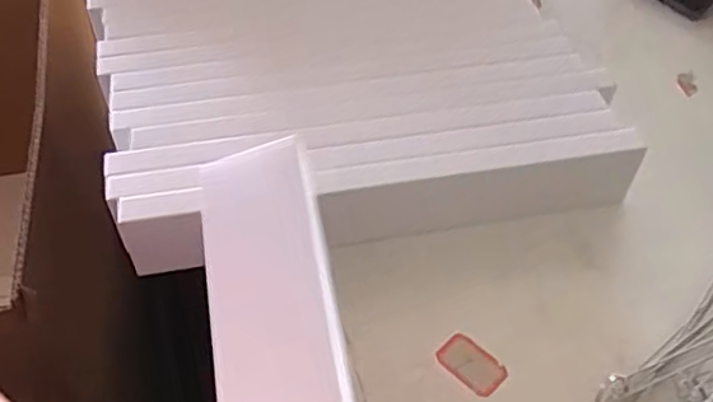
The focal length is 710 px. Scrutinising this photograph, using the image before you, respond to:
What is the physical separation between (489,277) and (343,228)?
3.61 inches

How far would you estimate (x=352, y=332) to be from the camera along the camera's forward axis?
0.399 m

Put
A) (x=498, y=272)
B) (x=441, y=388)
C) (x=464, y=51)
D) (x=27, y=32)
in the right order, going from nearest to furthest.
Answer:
(x=441, y=388)
(x=498, y=272)
(x=464, y=51)
(x=27, y=32)

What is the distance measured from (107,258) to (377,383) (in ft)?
0.789

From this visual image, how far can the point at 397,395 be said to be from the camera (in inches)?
14.88

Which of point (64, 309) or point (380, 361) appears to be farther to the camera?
point (64, 309)

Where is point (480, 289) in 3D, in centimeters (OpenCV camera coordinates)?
(7.3, 5.2, 41.7)

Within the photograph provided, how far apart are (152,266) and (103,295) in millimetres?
120

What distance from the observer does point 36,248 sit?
1.726ft

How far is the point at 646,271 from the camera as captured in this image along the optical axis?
42.8cm

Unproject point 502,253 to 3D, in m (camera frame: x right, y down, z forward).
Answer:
(0.089, 0.032, 0.432)

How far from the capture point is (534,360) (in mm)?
390

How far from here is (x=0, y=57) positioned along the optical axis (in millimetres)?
974

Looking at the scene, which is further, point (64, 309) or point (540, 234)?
point (64, 309)

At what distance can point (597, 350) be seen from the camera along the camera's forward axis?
39.2 centimetres

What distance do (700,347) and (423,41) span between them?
348mm

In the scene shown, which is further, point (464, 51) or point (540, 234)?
point (464, 51)

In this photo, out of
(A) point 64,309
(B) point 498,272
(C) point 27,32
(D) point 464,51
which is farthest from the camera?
(C) point 27,32

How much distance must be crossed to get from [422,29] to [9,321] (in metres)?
0.400

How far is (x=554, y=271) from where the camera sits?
0.426 m

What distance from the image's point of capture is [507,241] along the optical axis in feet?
1.437

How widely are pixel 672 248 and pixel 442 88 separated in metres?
0.246

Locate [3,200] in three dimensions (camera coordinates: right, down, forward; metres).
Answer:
(-0.590, -0.001, 1.188)
